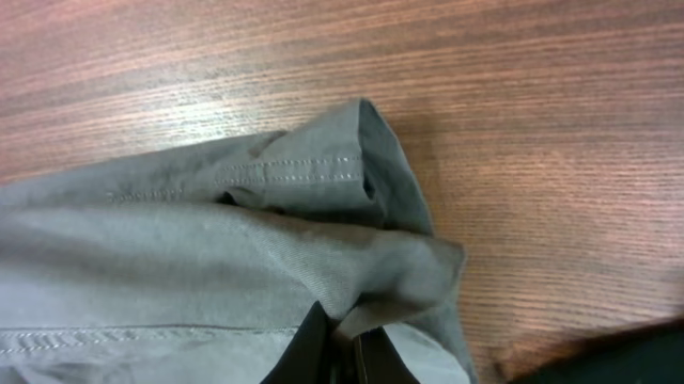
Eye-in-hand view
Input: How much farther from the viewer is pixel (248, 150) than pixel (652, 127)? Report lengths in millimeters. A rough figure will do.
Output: 49 mm.
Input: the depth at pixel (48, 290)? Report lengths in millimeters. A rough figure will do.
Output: 231 mm.
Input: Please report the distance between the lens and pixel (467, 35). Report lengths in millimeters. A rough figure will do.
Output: 152 mm.
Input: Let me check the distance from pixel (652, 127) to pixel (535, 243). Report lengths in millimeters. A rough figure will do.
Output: 63 mm.
